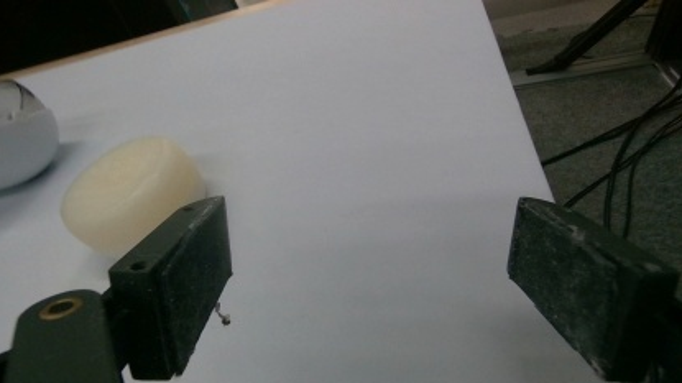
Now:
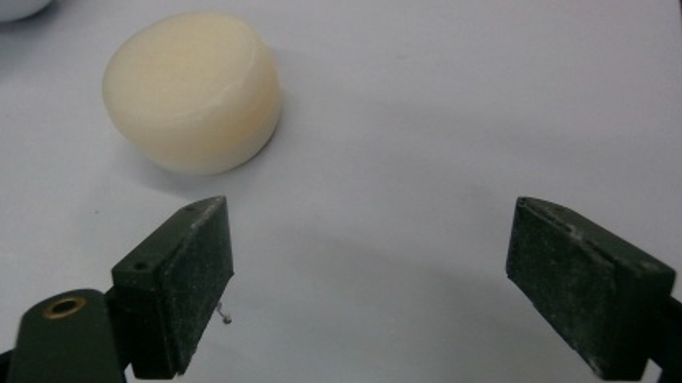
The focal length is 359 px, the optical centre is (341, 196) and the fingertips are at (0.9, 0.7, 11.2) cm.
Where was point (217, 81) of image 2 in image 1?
[140, 178]
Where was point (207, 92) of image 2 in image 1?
[133, 187]
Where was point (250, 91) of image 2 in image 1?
[167, 178]
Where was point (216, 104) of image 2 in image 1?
[138, 194]
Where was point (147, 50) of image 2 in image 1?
[92, 173]
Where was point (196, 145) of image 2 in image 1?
[128, 229]
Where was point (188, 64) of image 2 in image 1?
[119, 173]
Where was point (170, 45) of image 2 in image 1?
[108, 165]
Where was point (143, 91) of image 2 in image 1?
[88, 200]
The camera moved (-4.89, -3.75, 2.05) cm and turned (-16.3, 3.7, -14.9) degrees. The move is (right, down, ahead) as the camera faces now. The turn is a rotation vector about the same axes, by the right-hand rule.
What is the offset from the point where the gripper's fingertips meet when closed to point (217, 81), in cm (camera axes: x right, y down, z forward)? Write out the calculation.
Same point in image 1: (140, 178)
Lens distortion: small
Without the rotation = (140, 178) rotated by (16.3, -3.7, 14.9) degrees = (118, 7)
Shift in x = 118 - 217 = -99 px
Pixels from centre = 118 - 341 = -223 px
Depth = (focal length × move right - pixels from centre × move ahead) / shift = (359 × (-4.89) - (-223) × 2.05) / (-99) = (-1755.51 - (-457.15)) / (-99) = -1298.36 / (-99) = 13.1 cm
Right of the camera = (x - centre x) × depth / focal length = (217 - 341) × 13.1 / 359 = -4.5 cm
Down from the camera = (y - centre y) × depth / focal length = (81 - 196) × 13.1 / 359 = -4.2 cm
Offset = (right, down, depth) - fingertips = (-4.5, -4.2, 13.1) - (0.9, 0.7, 11.2) = (-5.4, -4.9, 1.9) cm
Would closing now pinch that exact spot? no
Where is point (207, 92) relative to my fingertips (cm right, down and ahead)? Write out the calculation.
Same point in image 1: (133, 187)
Lens distortion: small
Without the rotation = (133, 187) rotated by (16.3, -3.7, 14.9) degrees = (109, 15)
Shift in x = 109 - 207 = -98 px
Pixels from centre = 109 - 341 = -232 px
Depth = (focal length × move right - pixels from centre × move ahead) / shift = (359 × (-4.89) - (-232) × 2.05) / (-98) = (-1755.51 - (-475.6)) / (-98) = -1279.91 / (-98) = 13.1 cm
Right of the camera = (x - centre x) × depth / focal length = (207 - 341) × 13.1 / 359 = -4.9 cm
Down from the camera = (y - centre y) × depth / focal length = (92 - 196) × 13.1 / 359 = -3.8 cm
Offset = (right, down, depth) - fingertips = (-4.9, -3.8, 13.1) - (0.9, 0.7, 11.2) = (-5.8, -4.5, 1.9) cm
Would closing now pinch that exact spot? no
